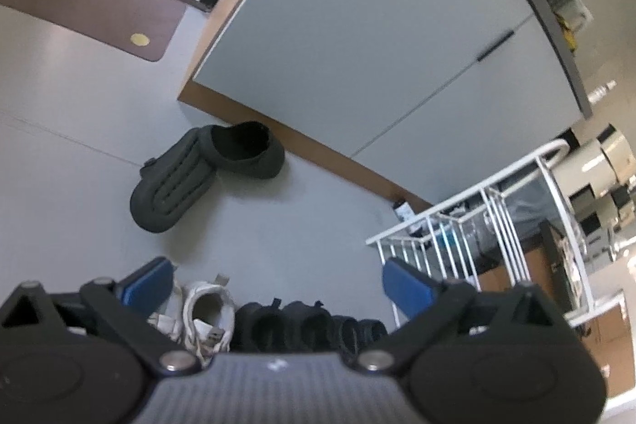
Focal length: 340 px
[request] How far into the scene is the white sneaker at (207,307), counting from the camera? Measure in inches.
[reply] About 21.9 inches from the camera.
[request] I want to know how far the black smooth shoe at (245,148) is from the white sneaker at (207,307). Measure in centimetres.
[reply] The distance is about 35.9 centimetres.
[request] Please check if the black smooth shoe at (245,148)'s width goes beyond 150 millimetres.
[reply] no
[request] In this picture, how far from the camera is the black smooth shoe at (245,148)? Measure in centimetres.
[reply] It's about 75.6 centimetres away.
